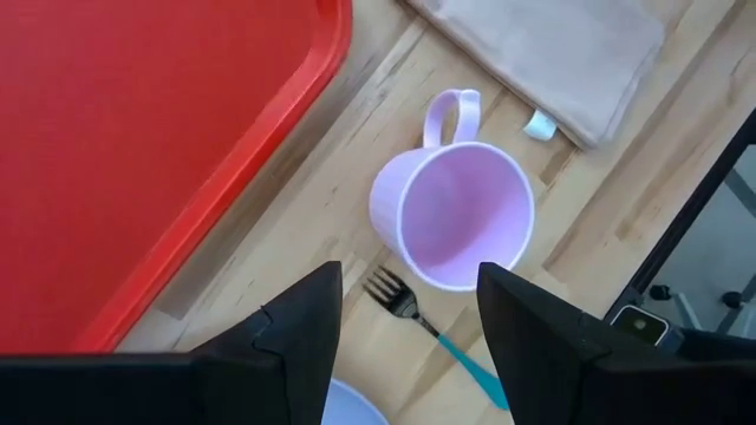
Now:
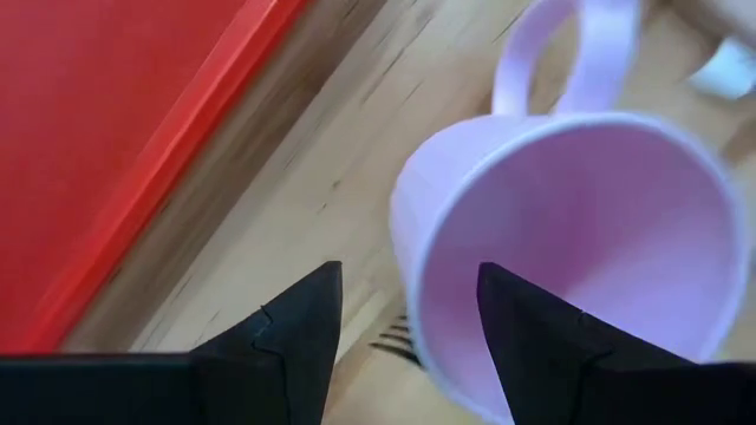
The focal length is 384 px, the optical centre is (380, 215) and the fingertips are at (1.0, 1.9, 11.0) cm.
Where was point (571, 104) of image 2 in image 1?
[458, 141]
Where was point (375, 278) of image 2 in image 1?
[357, 250]
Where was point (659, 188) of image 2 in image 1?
[499, 180]
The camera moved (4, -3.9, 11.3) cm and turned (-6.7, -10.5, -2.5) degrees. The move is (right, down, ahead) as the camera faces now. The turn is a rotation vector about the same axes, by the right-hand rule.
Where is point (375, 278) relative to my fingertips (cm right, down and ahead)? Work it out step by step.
Same point in image 1: (357, 250)
Lens distortion: small
Without the rotation = (357, 250) rotated by (6.7, 10.5, 2.5) degrees = (427, 205)
Shift in y = 205 - 278 = -73 px
Pixels from centre = 205 - 215 = -10 px
Depth = (focal length × move down - pixels from centre × move ahead) / shift = (384 × (-3.9) - (-10) × 11.3) / (-73) = (-1497.6 - (-113)) / (-73) = -1384.6 / (-73) = 19.0 cm
Right of the camera = (x - centre x) × depth / focal length = (375 - 380) × 19.0 / 384 = -0.2 cm
Down from the camera = (y - centre y) × depth / focal length = (278 - 215) × 19.0 / 384 = 3.1 cm
From the fingertips = (right, down, depth) - fingertips = (-0.2, 3.1, 19.0) - (1.0, 1.9, 11.0) = (-1.2, 1.2, 8.0) cm
If I closed now, would that point be between the fingertips? no
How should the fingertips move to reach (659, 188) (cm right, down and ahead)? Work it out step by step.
Same point in image 1: (499, 180)
Lens distortion: small
Without the rotation = (499, 180) rotated by (6.7, 10.5, 2.5) degrees = (587, 137)
Shift in x = 587 - 659 = -72 px
Pixels from centre = 587 - 380 = 207 px
Depth = (focal length × move right - pixels from centre × move ahead) / shift = (384 × 4 - 207 × 11.3) / (-72) = (1536 - 2339.1) / (-72) = -803.1 / (-72) = 11.2 cm
Right of the camera = (x - centre x) × depth / focal length = (659 - 380) × 11.2 / 384 = 8.1 cm
Down from the camera = (y - centre y) × depth / focal length = (188 - 215) × 11.2 / 384 = -0.8 cm
From the fingertips = (right, down, depth) - fingertips = (8.1, -0.8, 11.2) - (1.0, 1.9, 11.0) = (7.1, -2.7, 0.2) cm
If I closed now, would that point be between the fingertips? no
